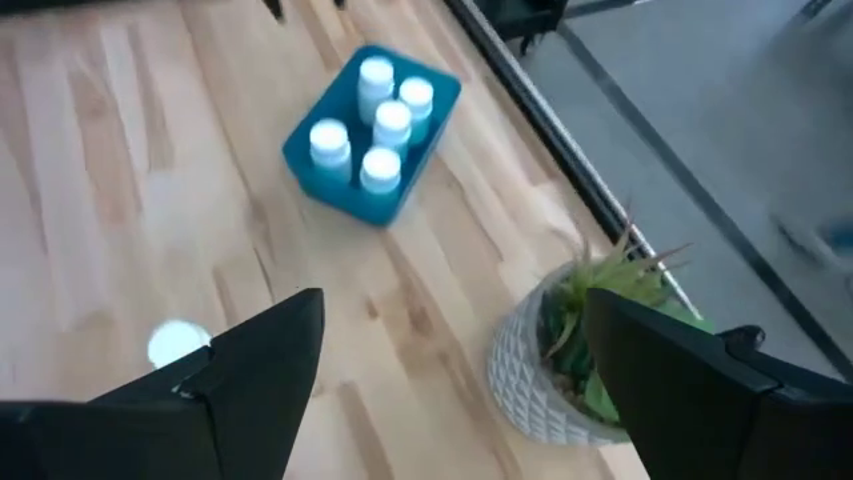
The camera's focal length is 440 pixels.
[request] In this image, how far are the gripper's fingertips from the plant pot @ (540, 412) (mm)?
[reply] Close to 239 mm.
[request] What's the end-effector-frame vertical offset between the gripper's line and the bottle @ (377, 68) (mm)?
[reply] Shift 62 mm up to line up.
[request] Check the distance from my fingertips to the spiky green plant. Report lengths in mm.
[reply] Approximately 209 mm.
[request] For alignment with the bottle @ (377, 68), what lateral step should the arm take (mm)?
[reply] Approximately 61 mm left.
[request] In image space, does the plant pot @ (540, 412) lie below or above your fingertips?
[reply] In the picture, the plant pot @ (540, 412) is below the fingertips.
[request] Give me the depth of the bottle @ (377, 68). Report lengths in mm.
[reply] It's roughly 467 mm from the lens.
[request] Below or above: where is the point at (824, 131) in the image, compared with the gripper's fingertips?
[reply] In the image, the point at (824, 131) is above the gripper's fingertips.
